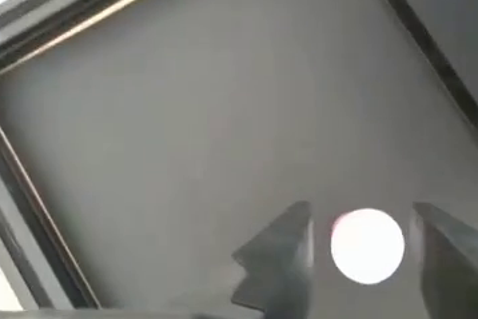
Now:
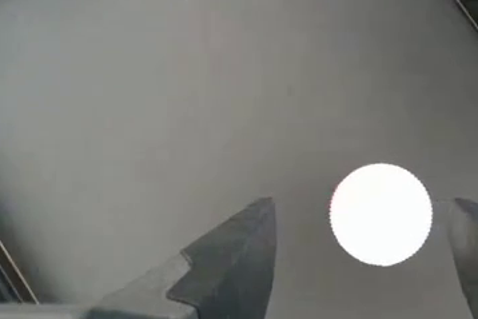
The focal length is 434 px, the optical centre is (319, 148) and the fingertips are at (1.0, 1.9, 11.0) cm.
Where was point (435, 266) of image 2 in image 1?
[405, 285]
